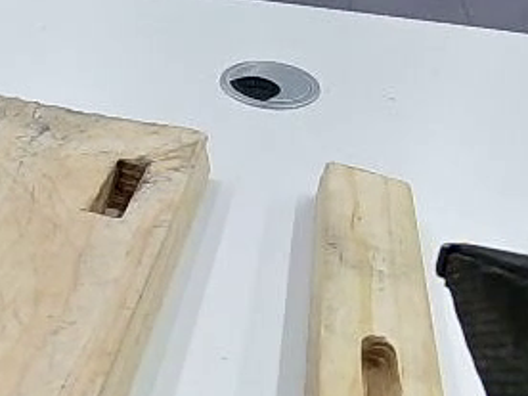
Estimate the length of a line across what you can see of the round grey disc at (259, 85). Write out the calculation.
True span ≈ 5.9 cm
Opposite edges: (220, 85), (318, 85)
Span in pixels = 318 - 220 = 98 px
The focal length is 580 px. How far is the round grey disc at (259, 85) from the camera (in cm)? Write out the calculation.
Distance from the camera = focal length × true span / span in pixels = 580 × 5.9 / 98 = 34.9 cm
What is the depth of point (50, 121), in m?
0.257
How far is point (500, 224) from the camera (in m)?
0.254
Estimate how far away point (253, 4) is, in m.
0.438
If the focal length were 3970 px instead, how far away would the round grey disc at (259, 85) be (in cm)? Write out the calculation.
Distance from the camera = focal length × true span / span in pixels = 3970 × 5.9 / 98 = 239.0 cm
